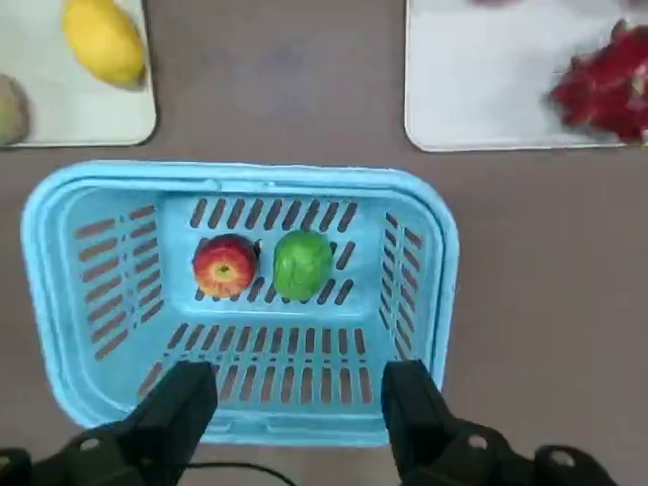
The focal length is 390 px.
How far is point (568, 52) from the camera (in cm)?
41.2
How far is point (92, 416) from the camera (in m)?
0.328
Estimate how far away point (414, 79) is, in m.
0.420
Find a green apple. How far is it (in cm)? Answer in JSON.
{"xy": [302, 253], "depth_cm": 40.8}
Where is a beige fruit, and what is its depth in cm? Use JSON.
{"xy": [18, 127], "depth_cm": 41.6}
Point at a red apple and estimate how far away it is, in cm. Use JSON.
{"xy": [226, 262], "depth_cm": 41.6}
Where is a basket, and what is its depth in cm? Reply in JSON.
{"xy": [113, 230], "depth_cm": 36.4}
